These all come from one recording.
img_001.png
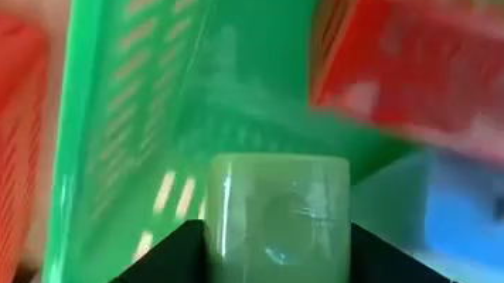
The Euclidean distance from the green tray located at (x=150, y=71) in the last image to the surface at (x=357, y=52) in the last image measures 5 cm.
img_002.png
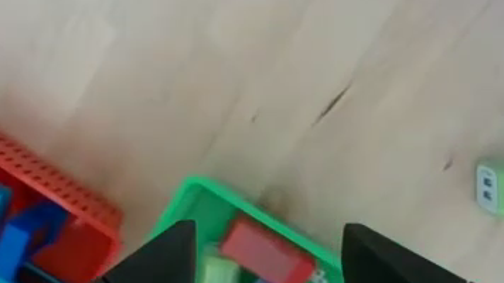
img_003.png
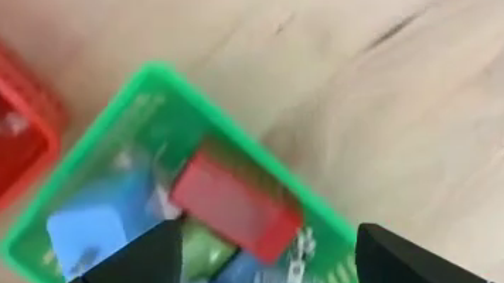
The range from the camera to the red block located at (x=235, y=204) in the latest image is 20 cm.
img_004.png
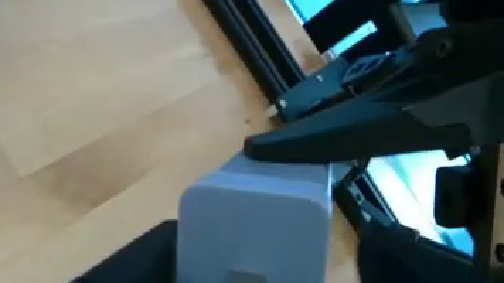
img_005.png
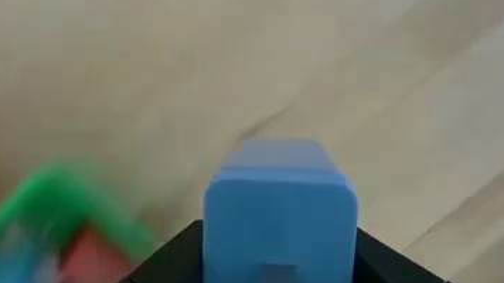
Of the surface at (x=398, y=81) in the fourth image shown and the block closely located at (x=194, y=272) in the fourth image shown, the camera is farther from the surface at (x=398, y=81) in the fourth image shown.
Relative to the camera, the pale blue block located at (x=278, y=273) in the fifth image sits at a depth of 8 cm.
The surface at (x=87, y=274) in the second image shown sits 33 cm from the camera.
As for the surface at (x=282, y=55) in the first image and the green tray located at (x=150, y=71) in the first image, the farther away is the surface at (x=282, y=55) in the first image.
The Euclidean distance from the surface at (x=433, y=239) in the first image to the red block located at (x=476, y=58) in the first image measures 4 cm.
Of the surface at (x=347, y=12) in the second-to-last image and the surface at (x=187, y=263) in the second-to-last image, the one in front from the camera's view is the surface at (x=187, y=263) in the second-to-last image.
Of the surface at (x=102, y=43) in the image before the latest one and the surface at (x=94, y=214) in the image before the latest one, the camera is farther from the surface at (x=102, y=43) in the image before the latest one.
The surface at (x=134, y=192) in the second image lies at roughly 32 cm from the camera.
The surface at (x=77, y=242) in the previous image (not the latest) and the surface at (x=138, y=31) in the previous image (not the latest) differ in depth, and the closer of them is the surface at (x=77, y=242) in the previous image (not the latest).
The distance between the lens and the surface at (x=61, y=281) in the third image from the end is 20 cm.
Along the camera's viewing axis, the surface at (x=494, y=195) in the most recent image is 35 cm out.
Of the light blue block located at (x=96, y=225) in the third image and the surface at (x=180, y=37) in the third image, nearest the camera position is the light blue block located at (x=96, y=225) in the third image.
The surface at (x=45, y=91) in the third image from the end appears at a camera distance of 23 cm.
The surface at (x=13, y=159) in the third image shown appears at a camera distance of 24 cm.
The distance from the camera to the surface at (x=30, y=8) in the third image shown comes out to 22 cm.
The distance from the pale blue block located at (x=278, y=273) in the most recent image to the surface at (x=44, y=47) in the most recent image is 21 cm.
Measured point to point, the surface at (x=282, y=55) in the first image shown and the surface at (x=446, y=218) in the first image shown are 6 cm apart.
